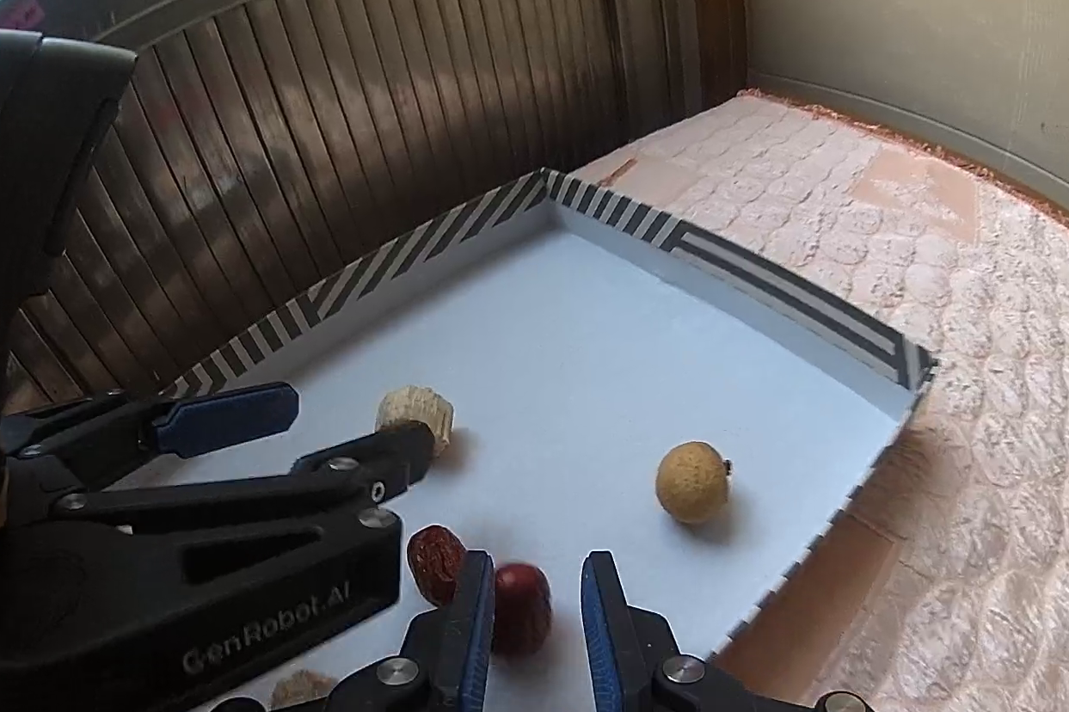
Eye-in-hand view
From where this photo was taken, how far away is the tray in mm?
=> 228 mm
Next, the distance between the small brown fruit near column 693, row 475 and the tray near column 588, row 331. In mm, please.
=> 100 mm
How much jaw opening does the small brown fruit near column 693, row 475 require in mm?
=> 23 mm
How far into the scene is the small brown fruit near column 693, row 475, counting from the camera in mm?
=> 149 mm
